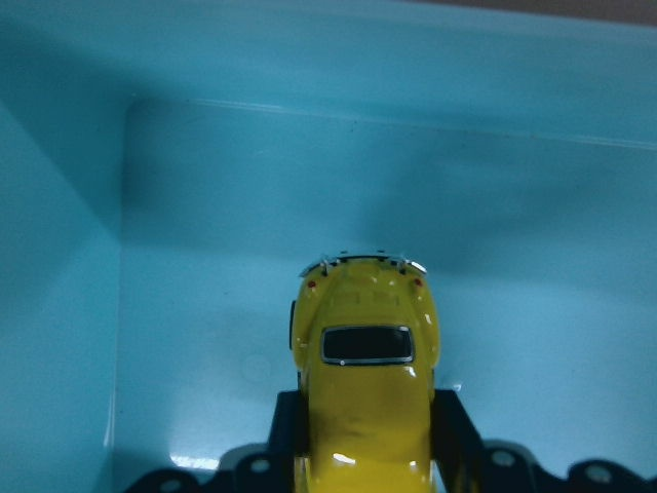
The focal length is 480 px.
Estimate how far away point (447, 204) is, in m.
0.20
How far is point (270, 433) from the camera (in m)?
0.13
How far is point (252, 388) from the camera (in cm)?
21.3
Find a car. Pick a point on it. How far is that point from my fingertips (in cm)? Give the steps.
Where the fingertips would meet: at (365, 418), depth ≈ 16.0 cm
Car: at (363, 320), depth ≈ 14.0 cm
Forward = object depth − fingertip depth = 14.0 − 16.0 = -2.0 cm
Right of the fingertips ≈ -0.2 cm
Down from the fingertips ≈ -3.6 cm
Total distance = √(forward² + right² + down²) = √((-2.0)² + (-0.2)² + (-3.6)²) = 4.1 cm
